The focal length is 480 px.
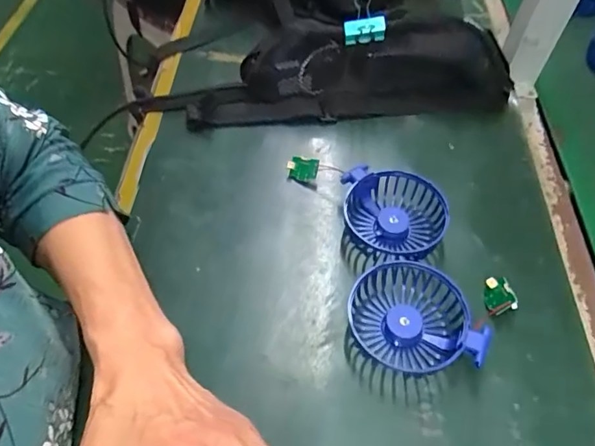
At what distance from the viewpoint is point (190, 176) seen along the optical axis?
46.8 centimetres

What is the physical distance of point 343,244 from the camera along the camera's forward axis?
429mm

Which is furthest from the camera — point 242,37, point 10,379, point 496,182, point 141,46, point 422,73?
point 141,46

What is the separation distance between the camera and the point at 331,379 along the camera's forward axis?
14.22 inches

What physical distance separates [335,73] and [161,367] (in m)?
0.36

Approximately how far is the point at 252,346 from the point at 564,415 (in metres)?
0.23

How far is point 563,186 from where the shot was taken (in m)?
0.47

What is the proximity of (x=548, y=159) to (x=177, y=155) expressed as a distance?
1.248 ft

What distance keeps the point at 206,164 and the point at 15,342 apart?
0.25 m

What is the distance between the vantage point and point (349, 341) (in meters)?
0.38

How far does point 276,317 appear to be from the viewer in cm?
38.4

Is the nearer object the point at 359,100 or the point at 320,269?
the point at 320,269

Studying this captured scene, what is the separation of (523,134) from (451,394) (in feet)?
0.97

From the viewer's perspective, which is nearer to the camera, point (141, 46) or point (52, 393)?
point (52, 393)

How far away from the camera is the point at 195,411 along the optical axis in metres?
0.26

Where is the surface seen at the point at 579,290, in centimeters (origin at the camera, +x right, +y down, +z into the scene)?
(23.8, 5.7, 40.6)

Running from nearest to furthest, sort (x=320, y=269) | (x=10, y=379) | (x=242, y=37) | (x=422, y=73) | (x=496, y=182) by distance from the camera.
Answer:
1. (x=10, y=379)
2. (x=320, y=269)
3. (x=496, y=182)
4. (x=422, y=73)
5. (x=242, y=37)

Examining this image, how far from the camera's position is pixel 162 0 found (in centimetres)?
101.8

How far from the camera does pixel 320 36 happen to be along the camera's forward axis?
50.8 cm

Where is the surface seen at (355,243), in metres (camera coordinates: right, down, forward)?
(0.051, 0.018, 0.424)

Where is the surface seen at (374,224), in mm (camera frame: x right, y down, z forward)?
(69, 1, 432)

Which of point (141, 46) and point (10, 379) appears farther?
point (141, 46)

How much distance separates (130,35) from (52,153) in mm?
973
